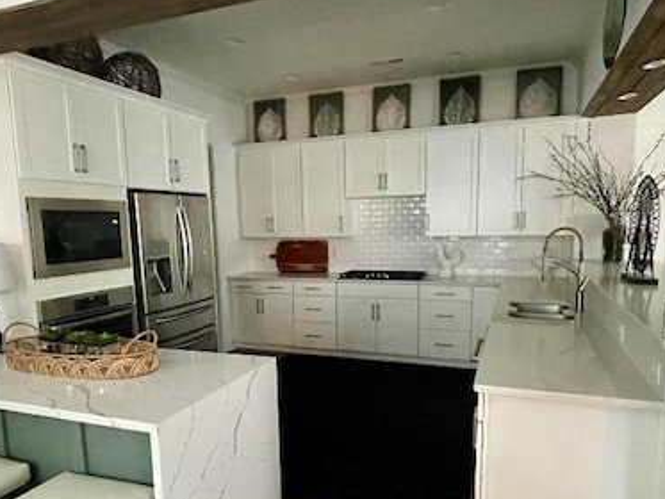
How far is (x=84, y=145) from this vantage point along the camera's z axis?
2856 millimetres

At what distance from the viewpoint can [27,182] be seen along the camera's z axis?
254 cm

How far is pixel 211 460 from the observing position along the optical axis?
1.57 m

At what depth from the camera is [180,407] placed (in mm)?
1463

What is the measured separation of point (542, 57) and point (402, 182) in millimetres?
1526

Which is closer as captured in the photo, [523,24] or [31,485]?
[31,485]

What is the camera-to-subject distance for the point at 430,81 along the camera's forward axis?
15.6 feet

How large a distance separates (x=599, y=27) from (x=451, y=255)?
214 cm

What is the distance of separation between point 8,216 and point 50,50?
40.3 inches

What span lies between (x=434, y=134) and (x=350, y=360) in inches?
89.0

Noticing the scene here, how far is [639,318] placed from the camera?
1662mm

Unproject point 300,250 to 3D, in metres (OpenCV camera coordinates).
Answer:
(-0.34, 0.03, 5.16)

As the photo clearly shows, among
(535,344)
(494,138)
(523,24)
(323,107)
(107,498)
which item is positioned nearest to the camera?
(107,498)

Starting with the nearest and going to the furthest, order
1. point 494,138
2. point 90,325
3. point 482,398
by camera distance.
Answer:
point 482,398, point 90,325, point 494,138

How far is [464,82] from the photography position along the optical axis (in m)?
4.61

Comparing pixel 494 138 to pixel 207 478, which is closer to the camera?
pixel 207 478

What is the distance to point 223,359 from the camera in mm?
1991

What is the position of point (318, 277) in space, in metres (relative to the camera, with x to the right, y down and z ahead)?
(-0.15, 0.30, 4.97)

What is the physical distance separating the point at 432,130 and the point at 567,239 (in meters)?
1.55

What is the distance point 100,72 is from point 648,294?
333 cm

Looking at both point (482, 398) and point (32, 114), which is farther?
point (32, 114)

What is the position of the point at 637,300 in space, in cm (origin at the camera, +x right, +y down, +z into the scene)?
(121, 21, 193)

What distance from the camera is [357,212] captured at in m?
4.97
